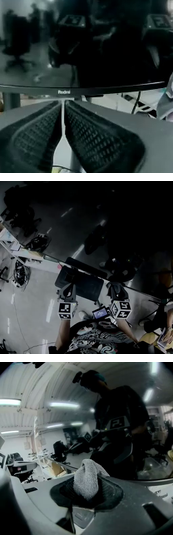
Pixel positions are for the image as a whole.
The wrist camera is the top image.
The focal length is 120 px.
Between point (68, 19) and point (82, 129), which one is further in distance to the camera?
point (68, 19)

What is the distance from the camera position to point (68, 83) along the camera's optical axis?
256 millimetres

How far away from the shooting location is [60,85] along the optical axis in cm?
25.4

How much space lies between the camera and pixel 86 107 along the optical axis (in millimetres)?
107

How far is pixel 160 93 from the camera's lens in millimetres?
1246

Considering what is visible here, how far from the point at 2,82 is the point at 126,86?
0.261m

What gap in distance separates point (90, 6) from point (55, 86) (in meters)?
0.172

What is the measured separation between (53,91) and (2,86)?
4.19 inches

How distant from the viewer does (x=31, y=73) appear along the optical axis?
23.4cm

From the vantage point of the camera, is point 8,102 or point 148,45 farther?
point 8,102

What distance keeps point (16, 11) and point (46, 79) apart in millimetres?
145

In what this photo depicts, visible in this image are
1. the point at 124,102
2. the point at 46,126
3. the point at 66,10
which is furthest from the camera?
the point at 124,102

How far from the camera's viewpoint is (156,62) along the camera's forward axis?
281 millimetres

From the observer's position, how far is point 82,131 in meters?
0.102

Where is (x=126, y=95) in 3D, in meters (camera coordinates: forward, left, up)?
(1.374, -0.419, -0.102)

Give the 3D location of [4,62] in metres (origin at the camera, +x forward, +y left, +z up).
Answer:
(0.213, 0.159, 0.037)

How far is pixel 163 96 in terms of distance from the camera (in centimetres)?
27.1
